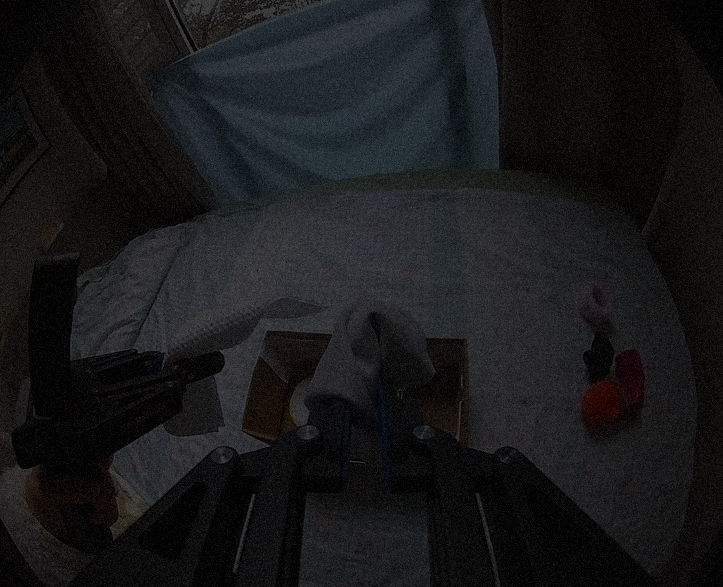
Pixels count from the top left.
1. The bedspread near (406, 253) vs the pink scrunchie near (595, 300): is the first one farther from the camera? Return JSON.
{"answer": true}
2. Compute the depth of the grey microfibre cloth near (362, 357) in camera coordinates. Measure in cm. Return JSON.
{"answer_cm": 12.2}
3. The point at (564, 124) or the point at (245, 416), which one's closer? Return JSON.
{"answer": "point at (245, 416)"}
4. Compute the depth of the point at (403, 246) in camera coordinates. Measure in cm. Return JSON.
{"answer_cm": 59.2}
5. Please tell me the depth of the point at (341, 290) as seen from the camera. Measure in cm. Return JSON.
{"answer_cm": 57.6}
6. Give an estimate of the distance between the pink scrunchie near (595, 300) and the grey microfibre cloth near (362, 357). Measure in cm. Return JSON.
{"answer_cm": 49.1}
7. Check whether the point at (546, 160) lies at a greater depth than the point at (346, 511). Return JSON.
{"answer": true}
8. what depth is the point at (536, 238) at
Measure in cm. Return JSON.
{"answer_cm": 50.6}
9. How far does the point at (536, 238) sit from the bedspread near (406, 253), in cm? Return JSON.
{"answer_cm": 29.7}
